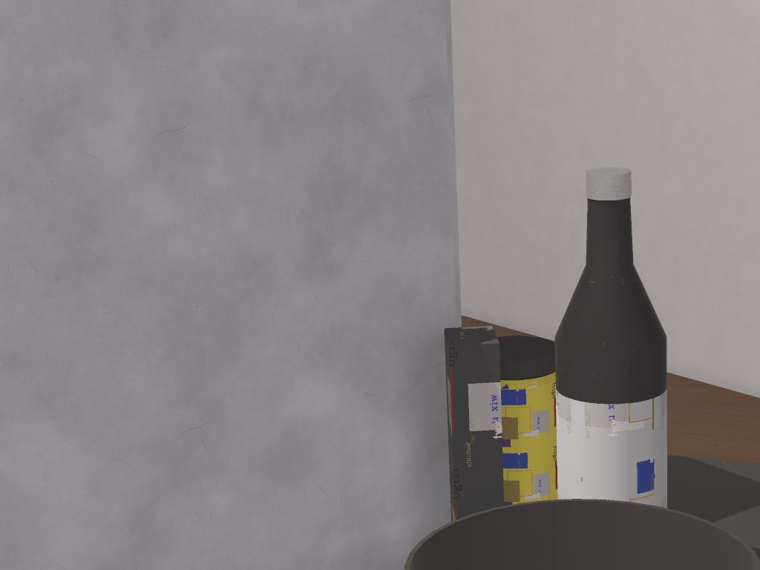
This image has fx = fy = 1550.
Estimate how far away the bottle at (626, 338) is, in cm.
103.3
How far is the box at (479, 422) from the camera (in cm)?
109.1
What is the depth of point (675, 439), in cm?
373.5
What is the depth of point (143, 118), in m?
0.959
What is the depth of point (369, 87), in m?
1.053
